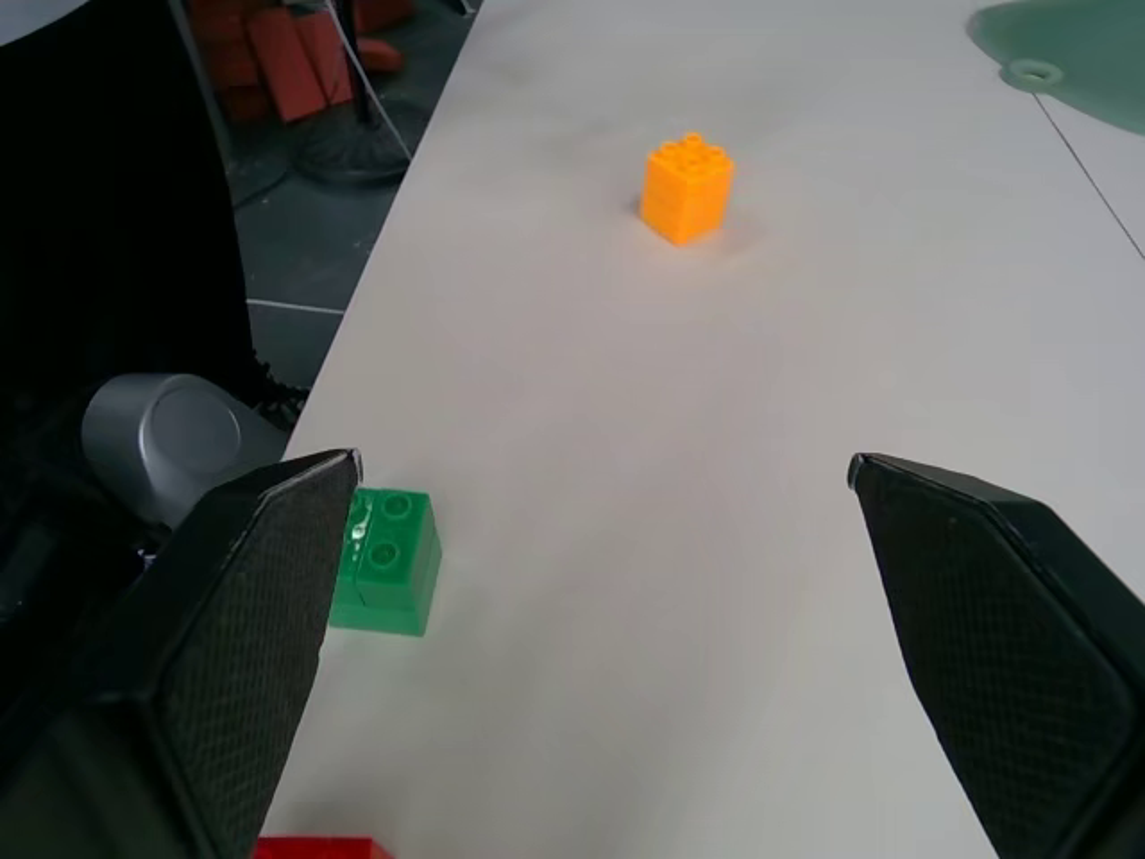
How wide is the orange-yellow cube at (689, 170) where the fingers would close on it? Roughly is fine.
Approx. 0.04 metres
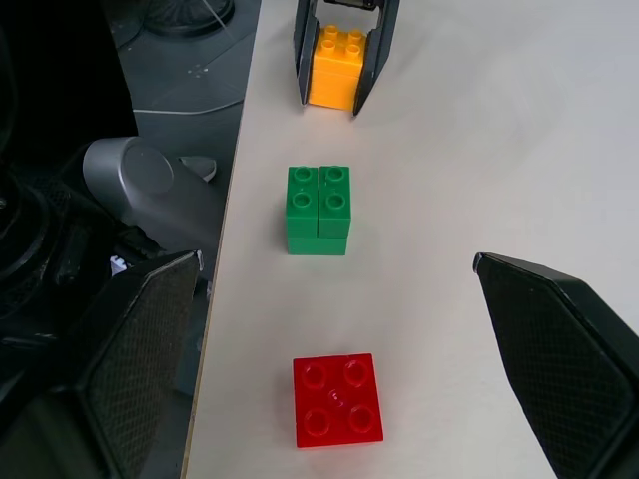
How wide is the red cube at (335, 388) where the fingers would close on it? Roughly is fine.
Approx. 0.03 metres
